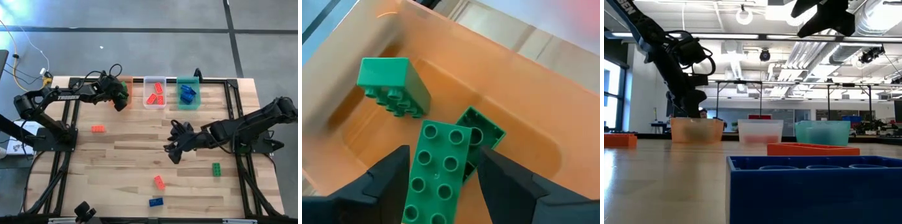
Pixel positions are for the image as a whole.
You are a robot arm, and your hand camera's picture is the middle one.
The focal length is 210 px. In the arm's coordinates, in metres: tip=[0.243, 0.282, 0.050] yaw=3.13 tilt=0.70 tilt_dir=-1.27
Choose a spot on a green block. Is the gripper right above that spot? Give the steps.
Green block: at (435, 176)
Going straight down, the gripper lands at: (451, 159)
Error right in the image ≈ -0.010 m
Error up in the image ≈ -0.009 m
Image right, in the arm's axes = (cos(yaw), sin(yaw)) = (cos(3.13), sin(3.13)) = (-1.000, 0.012)
Image up, in the arm's axes = (-sin(yaw), cos(yaw)) = (-0.012, -1.000)
Move = error right · image right + error up · image up = -0.010 · (-1.000, 0.012) + (-0.009) · (-0.012, -1.000) = (0.010, 0.009) m
New position = tip + move = (0.243, 0.282) + (0.010, 0.009) = (0.253, 0.291) m
Distance to move = √(0.010² + 0.009²) = 0.013 m
Lined up (within 0.02 m)? 0.013 < 0.02, so yes
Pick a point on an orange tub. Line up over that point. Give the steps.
Orange tub: at (335, 98)
Going straight down, the gripper lands at: (451, 159)
Error right in the image ≈ -0.102 m
Error up in the image ≈ 0.058 m
Image right, in the arm's axes = (cos(yaw), sin(yaw)) = (cos(3.13), sin(3.13)) = (-1.000, 0.012)
Image up, in the arm's axes = (-sin(yaw), cos(yaw)) = (-0.012, -1.000)
Move = error right · image right + error up · image up = -0.102 · (-1.000, 0.012) + 0.058 · (-0.012, -1.000) = (0.101, -0.059) m
New position = tip + move = (0.243, 0.282) + (0.101, -0.059) = (0.344, 0.223) m
Distance to move = √(0.101² + (-0.059)²) = 0.117 m
Lined up before moving (within 0.02 m)? 0.117 ≥ 0.02, so no
